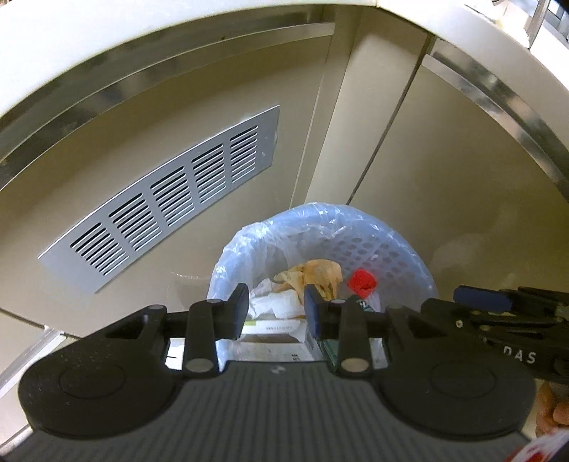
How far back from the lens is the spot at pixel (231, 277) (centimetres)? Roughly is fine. That's 24 cm.
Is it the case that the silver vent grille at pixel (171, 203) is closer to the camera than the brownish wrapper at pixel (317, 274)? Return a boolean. True
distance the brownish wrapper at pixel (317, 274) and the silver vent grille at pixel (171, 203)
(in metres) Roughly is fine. Straight line: 0.16 m.
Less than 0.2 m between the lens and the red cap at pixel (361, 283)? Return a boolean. False
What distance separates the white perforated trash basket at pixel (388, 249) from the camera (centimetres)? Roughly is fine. 29 cm.
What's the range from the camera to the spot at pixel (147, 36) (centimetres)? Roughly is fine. Maybe 9 cm.
